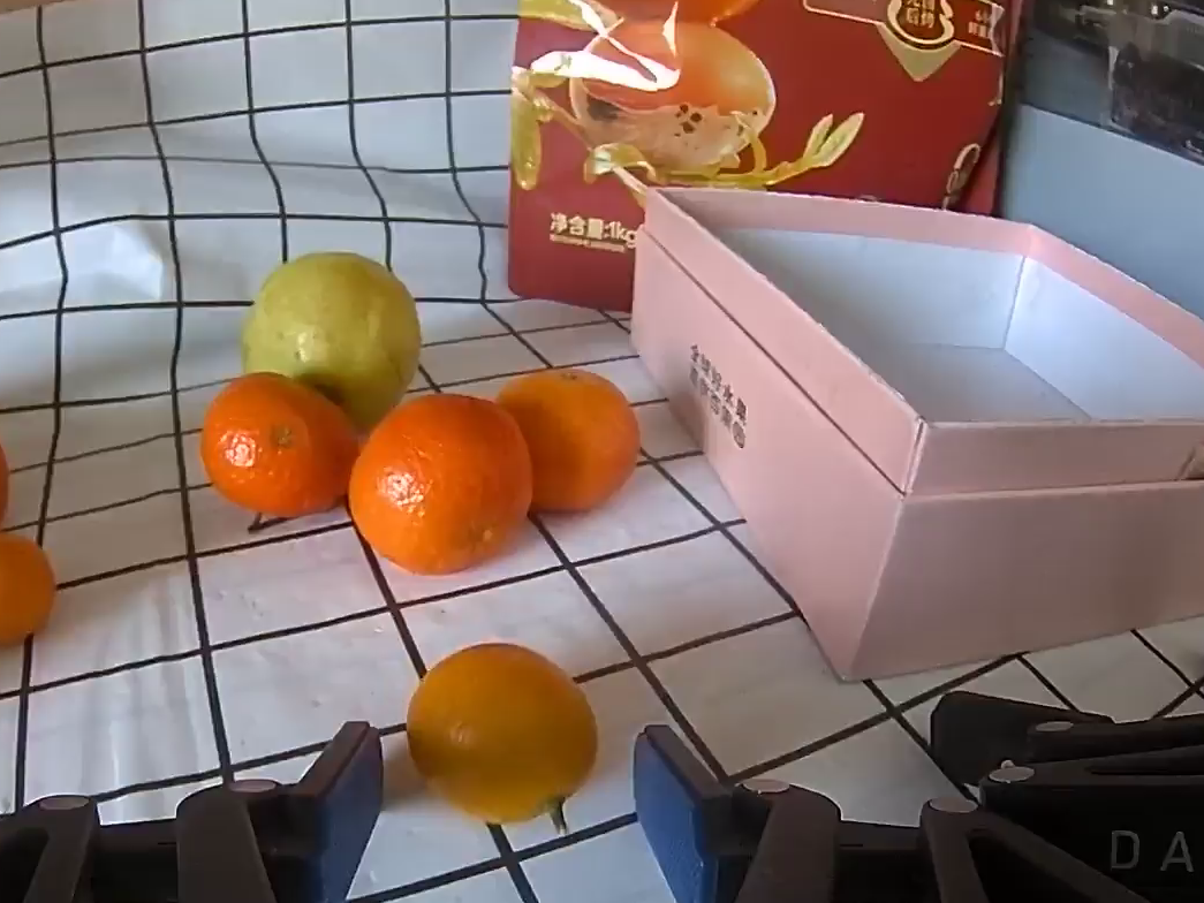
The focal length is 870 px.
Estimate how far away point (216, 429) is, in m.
0.222
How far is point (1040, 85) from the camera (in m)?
0.391
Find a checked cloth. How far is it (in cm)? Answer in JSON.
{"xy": [96, 165], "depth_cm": 30.2}
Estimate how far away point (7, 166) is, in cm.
28.5
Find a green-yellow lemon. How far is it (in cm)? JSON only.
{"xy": [333, 336], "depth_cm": 24.9}
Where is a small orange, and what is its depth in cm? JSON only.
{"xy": [501, 729], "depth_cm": 14.3}
